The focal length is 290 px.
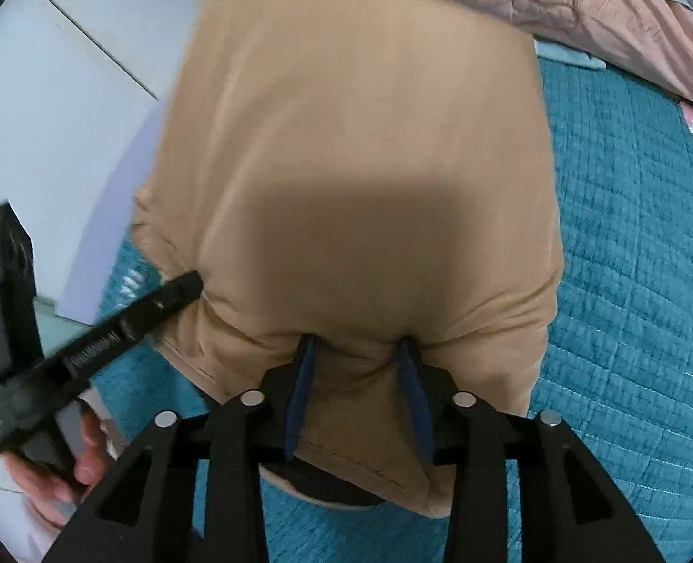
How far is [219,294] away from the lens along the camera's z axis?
0.12 m

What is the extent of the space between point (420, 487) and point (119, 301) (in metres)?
0.34

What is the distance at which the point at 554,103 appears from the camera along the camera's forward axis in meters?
0.16

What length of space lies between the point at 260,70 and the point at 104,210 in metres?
0.32

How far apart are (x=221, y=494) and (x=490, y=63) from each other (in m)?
0.16

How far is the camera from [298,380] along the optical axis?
8.8 cm

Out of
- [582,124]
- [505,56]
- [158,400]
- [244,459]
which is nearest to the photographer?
[244,459]

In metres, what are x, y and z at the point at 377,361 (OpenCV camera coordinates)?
(0.012, 0.031, 0.112)

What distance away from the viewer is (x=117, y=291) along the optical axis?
27.0 centimetres

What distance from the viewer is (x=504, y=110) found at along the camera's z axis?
8.7 centimetres

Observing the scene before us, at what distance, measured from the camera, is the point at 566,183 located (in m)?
0.14

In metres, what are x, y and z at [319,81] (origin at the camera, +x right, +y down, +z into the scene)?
(-0.012, -0.081, 0.099)

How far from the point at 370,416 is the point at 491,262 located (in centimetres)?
7.2

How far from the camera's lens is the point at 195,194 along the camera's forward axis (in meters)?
0.13

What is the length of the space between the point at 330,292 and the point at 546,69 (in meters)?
0.28

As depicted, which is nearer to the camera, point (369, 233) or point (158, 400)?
point (369, 233)

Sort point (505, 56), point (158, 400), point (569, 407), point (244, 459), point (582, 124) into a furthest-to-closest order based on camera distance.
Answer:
1. point (158, 400)
2. point (582, 124)
3. point (569, 407)
4. point (505, 56)
5. point (244, 459)

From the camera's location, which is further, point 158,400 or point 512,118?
point 158,400

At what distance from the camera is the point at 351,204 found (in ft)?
0.33

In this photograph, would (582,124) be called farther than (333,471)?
Yes

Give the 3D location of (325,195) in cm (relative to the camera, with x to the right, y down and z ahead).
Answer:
(-0.8, -3.1, 10.4)

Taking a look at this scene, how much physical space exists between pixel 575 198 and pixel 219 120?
210 mm

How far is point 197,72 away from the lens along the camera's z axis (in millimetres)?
122
